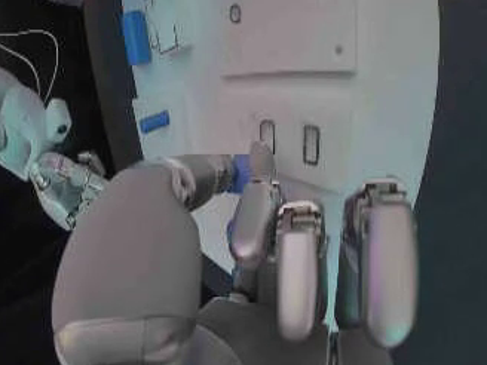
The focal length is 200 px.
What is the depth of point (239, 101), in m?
0.170
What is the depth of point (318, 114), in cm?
12.4
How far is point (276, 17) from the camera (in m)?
0.116
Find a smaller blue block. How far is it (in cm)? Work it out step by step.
Pixel: (137, 42)
Opposite edges: (131, 12), (140, 64)
Apparent size = sqrt((140 - 131)^2 + (64 - 12)^2) = 53 px
Physical size: about 6.0 cm
Distance from the camera = focal length * physical size / apparent size = 200 * 6.0 / 53 = 22.6 cm
